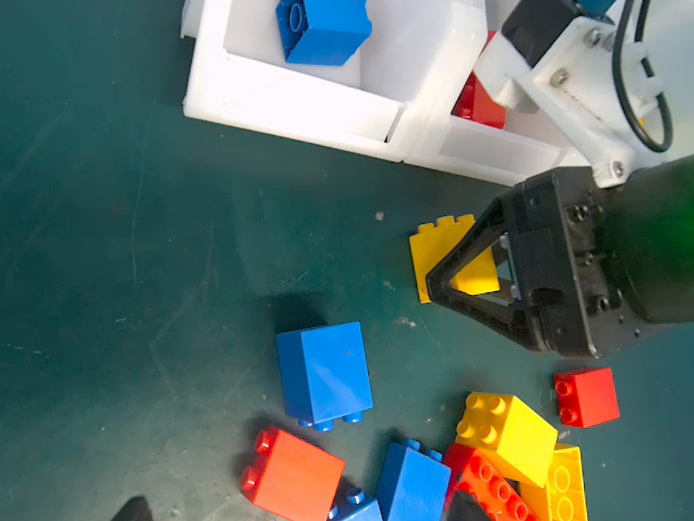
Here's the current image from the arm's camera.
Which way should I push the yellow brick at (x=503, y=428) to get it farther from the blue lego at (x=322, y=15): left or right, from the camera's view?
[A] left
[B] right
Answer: B
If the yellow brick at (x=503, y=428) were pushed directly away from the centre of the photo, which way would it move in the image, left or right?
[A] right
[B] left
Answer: A
